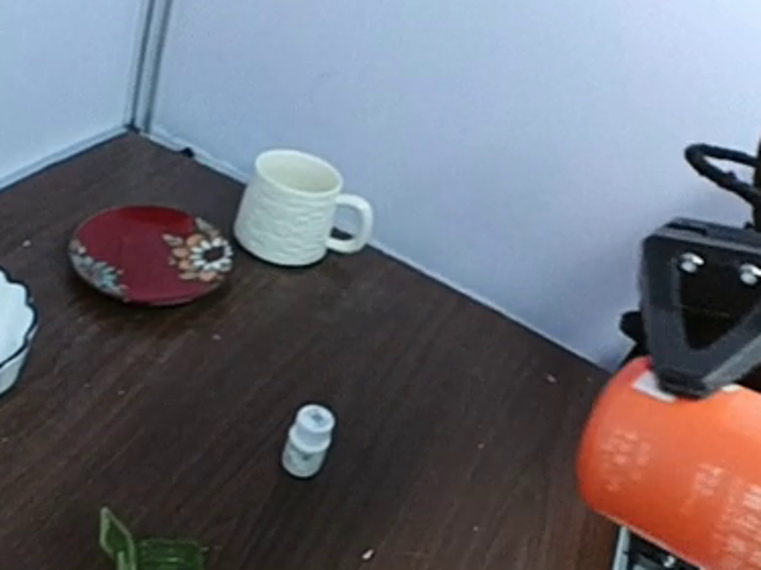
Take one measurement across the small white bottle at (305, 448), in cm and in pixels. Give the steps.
Actual size ≈ 5.5 cm
Edge pixels: (297, 475), (320, 405)
Apparent size = √((320 - 297)² + (475 - 405)²) = 74 px
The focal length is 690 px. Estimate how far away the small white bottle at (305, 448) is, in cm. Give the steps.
Depth = focal length · actual size / apparent size = 690 · 5.5 / 74 = 51.3 cm
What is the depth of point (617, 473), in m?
0.181
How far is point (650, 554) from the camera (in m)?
0.536
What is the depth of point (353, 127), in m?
0.762
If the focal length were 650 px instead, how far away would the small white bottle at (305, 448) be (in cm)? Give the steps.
Depth = focal length · actual size / apparent size = 650 · 5.5 / 74 = 48.3 cm
